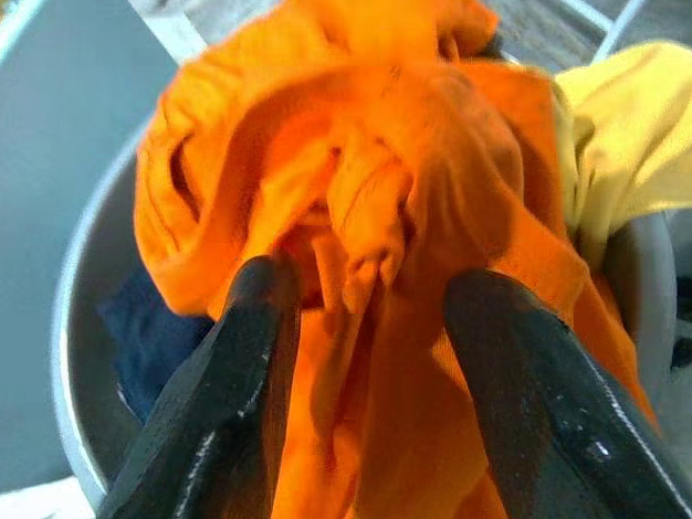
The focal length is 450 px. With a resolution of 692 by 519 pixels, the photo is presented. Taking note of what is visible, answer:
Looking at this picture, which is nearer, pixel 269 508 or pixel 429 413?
pixel 269 508

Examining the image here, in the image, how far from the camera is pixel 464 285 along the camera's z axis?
0.10 m

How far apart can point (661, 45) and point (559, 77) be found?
1.52 inches

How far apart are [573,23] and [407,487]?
1075 millimetres

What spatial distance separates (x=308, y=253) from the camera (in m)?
0.12

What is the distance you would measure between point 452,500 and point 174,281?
4.78 inches

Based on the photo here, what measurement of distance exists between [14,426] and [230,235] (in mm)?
282

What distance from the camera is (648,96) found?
179 millimetres

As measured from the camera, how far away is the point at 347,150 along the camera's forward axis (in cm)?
12.5

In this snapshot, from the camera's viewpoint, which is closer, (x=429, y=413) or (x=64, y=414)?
(x=429, y=413)

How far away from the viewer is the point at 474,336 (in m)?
0.09

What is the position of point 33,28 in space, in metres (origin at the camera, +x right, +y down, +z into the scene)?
(-0.203, -0.150, 0.289)

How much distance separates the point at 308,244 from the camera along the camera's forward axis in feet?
0.41

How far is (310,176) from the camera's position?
0.13 meters

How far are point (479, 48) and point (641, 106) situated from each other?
0.08 metres

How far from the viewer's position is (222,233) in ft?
0.49

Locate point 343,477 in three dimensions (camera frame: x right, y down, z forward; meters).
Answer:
(-0.001, 0.058, 0.117)

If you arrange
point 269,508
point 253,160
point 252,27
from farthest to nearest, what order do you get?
point 252,27 → point 253,160 → point 269,508

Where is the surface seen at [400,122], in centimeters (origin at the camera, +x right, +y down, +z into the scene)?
(1.4, -3.5, 11.4)

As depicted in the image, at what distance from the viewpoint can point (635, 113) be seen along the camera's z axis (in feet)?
0.59

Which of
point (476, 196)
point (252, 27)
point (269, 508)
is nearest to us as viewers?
point (269, 508)

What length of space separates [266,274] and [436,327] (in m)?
0.05

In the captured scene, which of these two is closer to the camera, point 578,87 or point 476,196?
point 476,196
